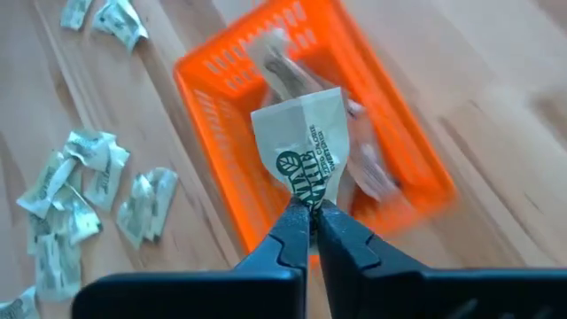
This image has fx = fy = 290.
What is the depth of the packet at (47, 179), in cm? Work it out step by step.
Actual size ≈ 5.9 cm
Opposite edges: (29, 210), (62, 155)
Apparent size = √((62 - 29)² + (210 - 155)²) = 64 px
Distance = focal length · actual size / apparent size = 290 · 5.9 / 64 = 26.7 cm
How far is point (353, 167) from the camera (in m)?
0.190
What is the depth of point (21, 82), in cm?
32.6
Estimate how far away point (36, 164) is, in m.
0.302
